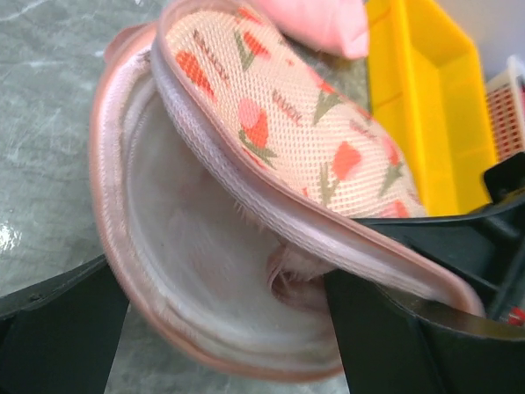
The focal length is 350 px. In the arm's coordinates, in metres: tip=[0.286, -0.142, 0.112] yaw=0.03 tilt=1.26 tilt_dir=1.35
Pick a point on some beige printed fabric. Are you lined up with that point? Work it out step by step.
Beige printed fabric: pixel (302, 132)
Going straight down, the gripper lands at: (139, 274)
Error right in the picture ≈ 0.028 m
Error up in the picture ≈ 0.060 m
Picture right, in the arm's axes = (cos(yaw), sin(yaw)) = (cos(0.03), sin(0.03)) = (1.000, 0.030)
Picture up, in the arm's axes = (-sin(yaw), cos(yaw)) = (-0.030, 1.000)
Move = error right × picture right + error up × picture up = 0.028 × (1.000, 0.030) + 0.060 × (-0.030, 1.000) = (0.026, 0.061) m
New position = tip + move = (0.286, -0.142) + (0.026, 0.061) = (0.312, -0.081) m
Distance to move = √(0.026² + 0.061²) = 0.066 m
Lined up (within 0.02 m)? 0.066 ≥ 0.02, so no
